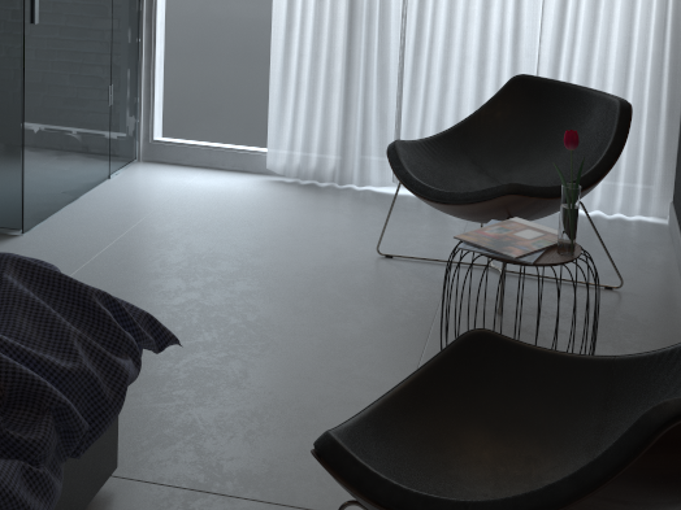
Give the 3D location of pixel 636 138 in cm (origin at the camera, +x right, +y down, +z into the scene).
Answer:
(129, -51, 500)

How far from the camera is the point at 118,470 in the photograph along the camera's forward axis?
9.68 ft

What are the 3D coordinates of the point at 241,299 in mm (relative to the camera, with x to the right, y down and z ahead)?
(-342, 147, 4026)

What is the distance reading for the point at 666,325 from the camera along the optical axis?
401 centimetres

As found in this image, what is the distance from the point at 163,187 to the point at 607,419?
122 inches

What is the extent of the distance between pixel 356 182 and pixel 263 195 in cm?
46

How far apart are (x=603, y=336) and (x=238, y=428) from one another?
4.45 feet

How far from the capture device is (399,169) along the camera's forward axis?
13.9 feet

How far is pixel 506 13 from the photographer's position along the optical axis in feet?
16.3

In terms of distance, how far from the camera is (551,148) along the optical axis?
4454mm

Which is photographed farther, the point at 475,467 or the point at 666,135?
the point at 666,135

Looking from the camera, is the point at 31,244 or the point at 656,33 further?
the point at 656,33

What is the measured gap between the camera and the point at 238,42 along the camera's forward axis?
539cm

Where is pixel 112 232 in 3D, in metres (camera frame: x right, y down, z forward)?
(-0.90, -0.09, 4.60)

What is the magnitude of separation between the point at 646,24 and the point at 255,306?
2155 millimetres

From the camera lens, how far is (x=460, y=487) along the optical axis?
241 centimetres

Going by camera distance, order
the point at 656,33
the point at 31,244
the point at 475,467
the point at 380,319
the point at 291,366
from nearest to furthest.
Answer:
1. the point at 475,467
2. the point at 291,366
3. the point at 380,319
4. the point at 31,244
5. the point at 656,33

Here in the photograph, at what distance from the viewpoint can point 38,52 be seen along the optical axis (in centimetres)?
438

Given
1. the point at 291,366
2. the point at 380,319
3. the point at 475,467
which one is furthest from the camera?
the point at 380,319

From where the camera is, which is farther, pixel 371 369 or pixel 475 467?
pixel 371 369

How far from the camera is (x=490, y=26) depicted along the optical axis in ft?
16.4

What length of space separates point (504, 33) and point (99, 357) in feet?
10.2

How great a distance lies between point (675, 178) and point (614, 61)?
22.6 inches
